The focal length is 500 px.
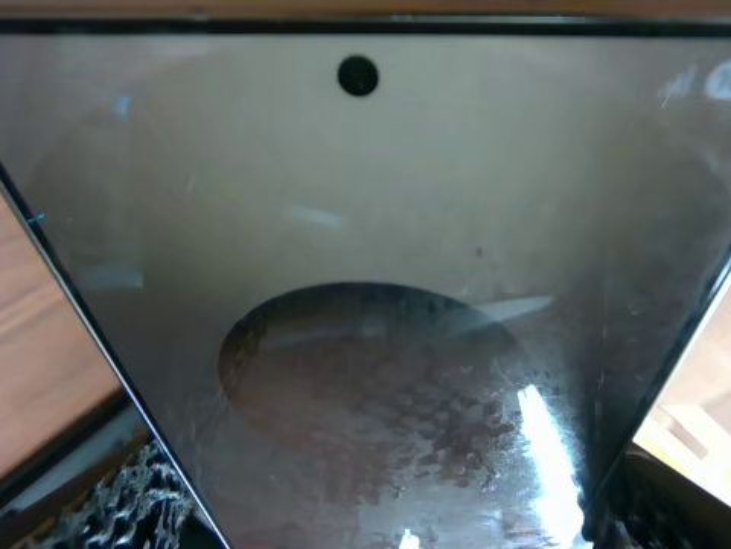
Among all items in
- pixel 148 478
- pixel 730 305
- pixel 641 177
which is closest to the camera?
pixel 641 177

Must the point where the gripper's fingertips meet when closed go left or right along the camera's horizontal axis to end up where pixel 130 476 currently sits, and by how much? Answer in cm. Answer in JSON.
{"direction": "left", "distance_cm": 4.0}

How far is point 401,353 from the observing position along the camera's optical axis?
2.76 inches

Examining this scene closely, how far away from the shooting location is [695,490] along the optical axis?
0.064 metres

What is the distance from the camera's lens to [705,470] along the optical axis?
101.4cm

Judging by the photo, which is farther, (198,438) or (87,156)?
(198,438)

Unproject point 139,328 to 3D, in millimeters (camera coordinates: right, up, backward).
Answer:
(-32, -8, -72)

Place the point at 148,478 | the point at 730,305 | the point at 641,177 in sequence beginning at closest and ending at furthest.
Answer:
the point at 641,177, the point at 148,478, the point at 730,305

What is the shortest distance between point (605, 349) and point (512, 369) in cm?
1.3

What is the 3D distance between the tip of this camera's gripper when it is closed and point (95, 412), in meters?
0.384

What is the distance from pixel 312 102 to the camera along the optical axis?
5.0 centimetres

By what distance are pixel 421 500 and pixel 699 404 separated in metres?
1.109

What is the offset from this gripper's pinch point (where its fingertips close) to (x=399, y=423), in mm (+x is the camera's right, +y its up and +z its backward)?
(2, 10, 16)

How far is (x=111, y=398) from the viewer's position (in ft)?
1.377

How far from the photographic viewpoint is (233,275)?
0.210 feet

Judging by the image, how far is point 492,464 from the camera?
0.083 meters

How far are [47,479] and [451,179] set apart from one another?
44.3 centimetres

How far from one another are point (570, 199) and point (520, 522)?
0.068 metres

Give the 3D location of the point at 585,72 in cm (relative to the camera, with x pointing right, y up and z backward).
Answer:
(2.1, 1.9, -4.6)

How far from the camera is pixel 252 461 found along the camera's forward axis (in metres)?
0.089

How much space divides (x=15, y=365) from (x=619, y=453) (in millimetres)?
287

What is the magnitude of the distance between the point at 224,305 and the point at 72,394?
341 millimetres

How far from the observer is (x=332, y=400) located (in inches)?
3.07

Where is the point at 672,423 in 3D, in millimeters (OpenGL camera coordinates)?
(644, -311, -997)

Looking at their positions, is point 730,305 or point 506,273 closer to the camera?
point 506,273

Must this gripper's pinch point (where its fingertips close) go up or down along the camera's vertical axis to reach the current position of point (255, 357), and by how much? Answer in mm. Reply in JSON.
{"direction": "up", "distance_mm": 22}

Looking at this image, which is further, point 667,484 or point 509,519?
point 509,519
